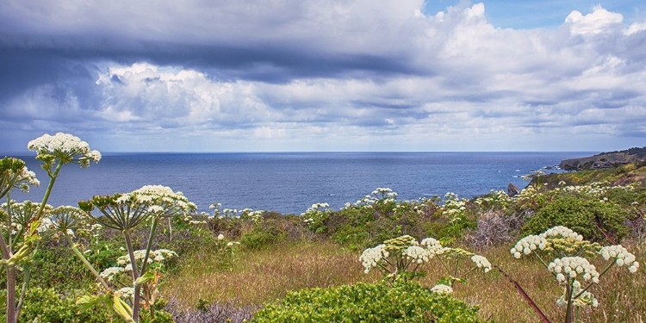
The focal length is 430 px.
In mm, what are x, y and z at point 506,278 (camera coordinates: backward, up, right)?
(-7707, -2098, 3278)

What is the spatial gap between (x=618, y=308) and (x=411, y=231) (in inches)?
365

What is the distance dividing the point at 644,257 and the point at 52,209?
7972 millimetres

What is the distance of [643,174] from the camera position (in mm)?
29656

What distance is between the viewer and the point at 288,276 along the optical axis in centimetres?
854

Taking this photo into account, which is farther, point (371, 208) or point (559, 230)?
point (371, 208)

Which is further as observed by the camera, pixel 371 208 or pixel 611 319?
pixel 371 208

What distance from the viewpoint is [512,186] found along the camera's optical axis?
1535 inches

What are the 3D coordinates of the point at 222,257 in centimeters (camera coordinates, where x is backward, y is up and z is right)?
(-1145, -254, -267)

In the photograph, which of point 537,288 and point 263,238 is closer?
point 537,288

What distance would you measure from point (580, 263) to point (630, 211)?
11138mm

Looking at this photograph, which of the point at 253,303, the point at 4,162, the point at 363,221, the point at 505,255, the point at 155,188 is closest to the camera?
the point at 4,162

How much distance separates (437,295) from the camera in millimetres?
3947

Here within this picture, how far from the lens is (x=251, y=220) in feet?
60.8

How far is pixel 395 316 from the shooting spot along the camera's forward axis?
3670 millimetres

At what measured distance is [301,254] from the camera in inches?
461

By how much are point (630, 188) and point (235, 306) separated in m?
19.1

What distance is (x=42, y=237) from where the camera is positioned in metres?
2.48

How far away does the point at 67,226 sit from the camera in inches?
118

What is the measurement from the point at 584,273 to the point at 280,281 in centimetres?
536

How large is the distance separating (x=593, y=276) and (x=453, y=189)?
230 ft

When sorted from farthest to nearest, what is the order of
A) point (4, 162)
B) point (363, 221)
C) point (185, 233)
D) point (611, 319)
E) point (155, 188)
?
point (363, 221) → point (185, 233) → point (611, 319) → point (155, 188) → point (4, 162)

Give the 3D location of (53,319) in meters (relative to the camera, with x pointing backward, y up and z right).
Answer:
(-3.95, -1.46, -2.47)
